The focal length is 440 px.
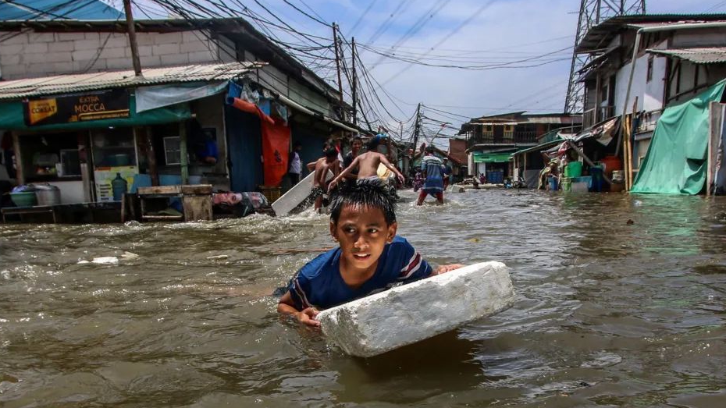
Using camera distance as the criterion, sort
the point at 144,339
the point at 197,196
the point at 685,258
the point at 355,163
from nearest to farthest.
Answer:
the point at 144,339
the point at 685,258
the point at 355,163
the point at 197,196

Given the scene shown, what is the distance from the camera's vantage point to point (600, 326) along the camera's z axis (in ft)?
7.39

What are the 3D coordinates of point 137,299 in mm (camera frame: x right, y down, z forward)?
(-1712, 723, 3316)

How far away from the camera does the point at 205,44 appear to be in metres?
12.5

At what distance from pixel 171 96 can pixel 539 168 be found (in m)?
27.4

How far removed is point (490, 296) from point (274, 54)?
47.2 feet

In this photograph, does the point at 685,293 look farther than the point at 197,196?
No

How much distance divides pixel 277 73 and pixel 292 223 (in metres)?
9.57

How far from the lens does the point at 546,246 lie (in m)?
4.79

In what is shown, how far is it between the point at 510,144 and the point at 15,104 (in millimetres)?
35249

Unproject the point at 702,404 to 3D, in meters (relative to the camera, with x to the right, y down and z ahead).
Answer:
(1.10, 0.65, 1.46)

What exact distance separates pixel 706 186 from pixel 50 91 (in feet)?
50.0

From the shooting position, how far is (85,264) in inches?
188

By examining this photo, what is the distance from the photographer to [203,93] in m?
8.88

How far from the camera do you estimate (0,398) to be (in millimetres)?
1699

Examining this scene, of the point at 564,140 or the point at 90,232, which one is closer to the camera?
the point at 90,232

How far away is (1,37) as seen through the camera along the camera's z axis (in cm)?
1347

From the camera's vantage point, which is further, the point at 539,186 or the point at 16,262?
the point at 539,186

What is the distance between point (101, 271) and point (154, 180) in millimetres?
6117

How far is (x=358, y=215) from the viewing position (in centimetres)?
214

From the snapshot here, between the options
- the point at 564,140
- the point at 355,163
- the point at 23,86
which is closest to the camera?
the point at 355,163

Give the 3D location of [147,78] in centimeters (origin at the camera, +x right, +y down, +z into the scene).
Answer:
(-487, -283, 983)

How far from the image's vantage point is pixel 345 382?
177 centimetres
